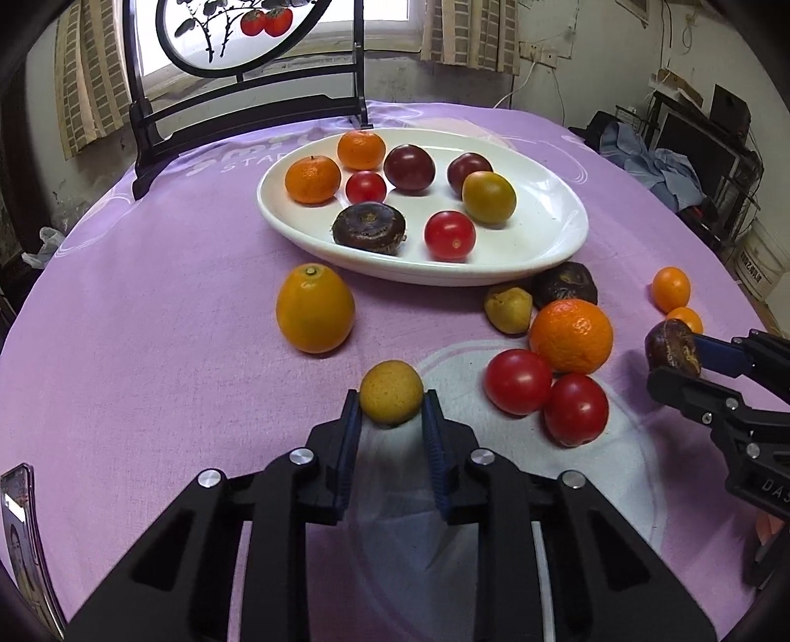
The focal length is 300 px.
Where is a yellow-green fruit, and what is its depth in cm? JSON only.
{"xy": [390, 391], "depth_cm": 11.1}
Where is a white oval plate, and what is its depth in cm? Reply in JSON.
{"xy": [547, 228], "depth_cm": 20.8}
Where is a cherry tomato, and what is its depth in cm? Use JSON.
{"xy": [517, 380], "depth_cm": 11.7}
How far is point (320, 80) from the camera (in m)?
0.745
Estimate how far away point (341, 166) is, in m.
0.266
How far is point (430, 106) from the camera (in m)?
0.437
